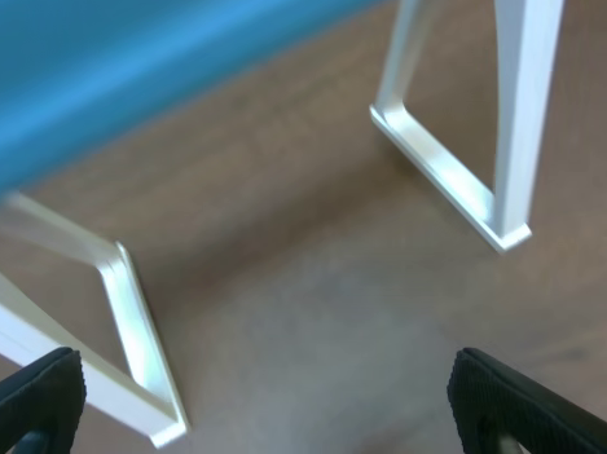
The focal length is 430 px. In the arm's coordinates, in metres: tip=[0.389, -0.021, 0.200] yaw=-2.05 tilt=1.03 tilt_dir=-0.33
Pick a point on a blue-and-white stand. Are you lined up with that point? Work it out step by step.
Blue-and-white stand: pixel (48, 93)
Spot straight below the gripper: (346, 433)
Offset right in the image ≈ -0.076 m
Offset up in the image ≈ 0.091 m
Image right, in the arm's axes = (cos(yaw), sin(yaw)) = (cos(-2.05), sin(-2.05)) = (-0.461, -0.887)
Image up, in the arm's axes = (-sin(yaw), cos(yaw)) = (0.887, -0.461)
Move = offset right * image right + offset up * image up = -0.076 * (-0.461, -0.887) + 0.091 * (0.887, -0.461) = (0.116, 0.025) m
Target = tip + move = (0.389, -0.021) + (0.116, 0.025) = (0.505, 0.004) m
Length of the move = sqrt(0.116^2 + 0.025^2) = 0.119 m
Lined up (within 0.02 m)? 0.119 >= 0.02, so no
